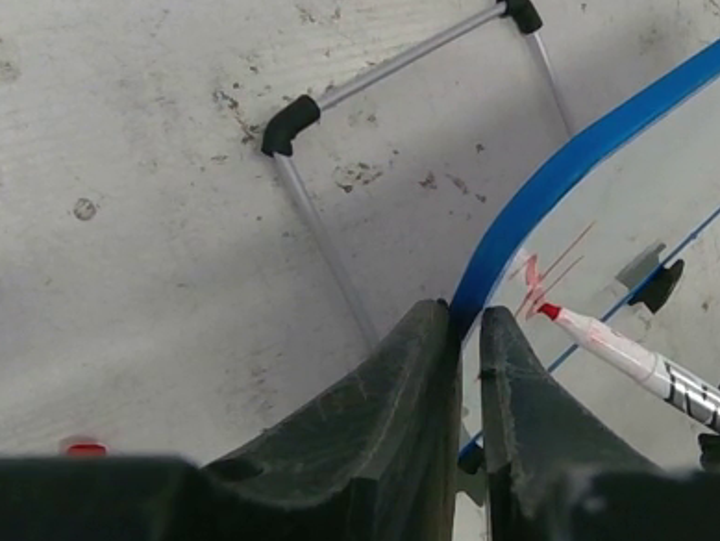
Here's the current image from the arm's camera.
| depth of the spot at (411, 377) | 104 mm. |
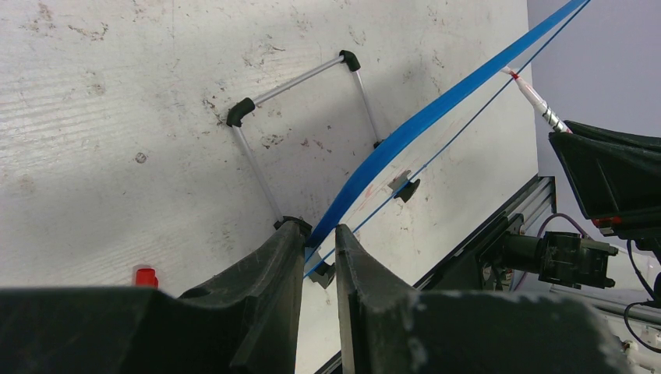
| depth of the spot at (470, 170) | 519 mm. |
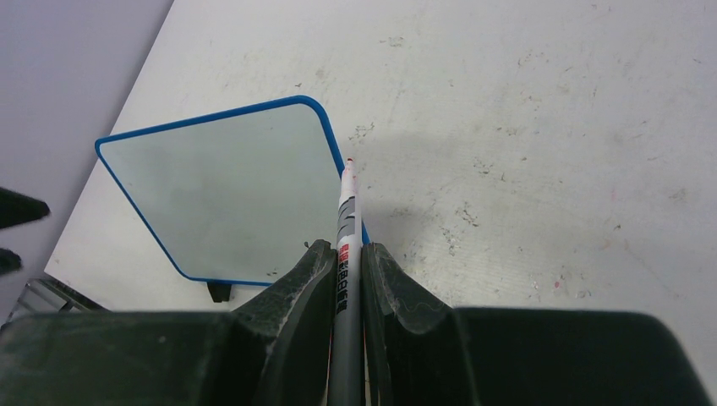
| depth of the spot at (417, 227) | 410 mm. |
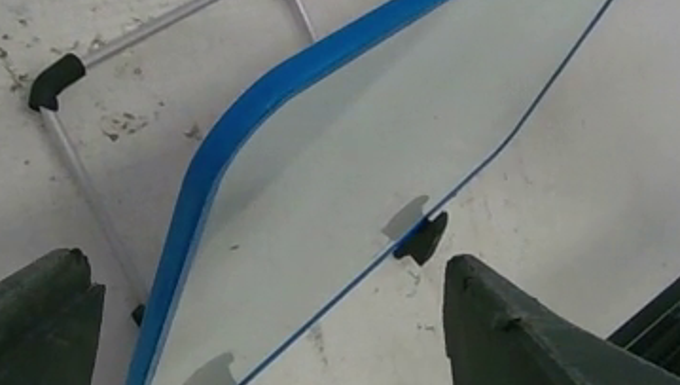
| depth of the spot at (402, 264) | 445 mm. |
